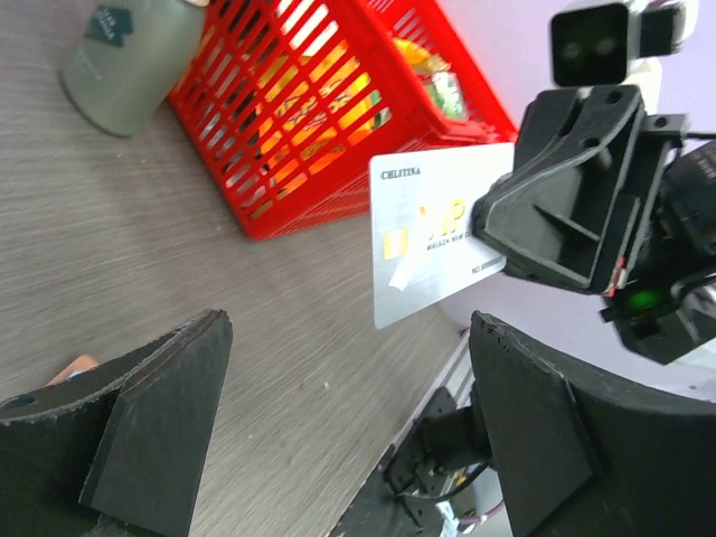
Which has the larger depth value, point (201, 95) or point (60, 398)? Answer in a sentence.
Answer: That's point (201, 95).
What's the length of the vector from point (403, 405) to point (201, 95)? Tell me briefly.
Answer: 412 mm or so.
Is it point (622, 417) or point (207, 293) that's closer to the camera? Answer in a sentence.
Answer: Point (622, 417) is closer.
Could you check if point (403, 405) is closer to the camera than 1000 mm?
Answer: yep
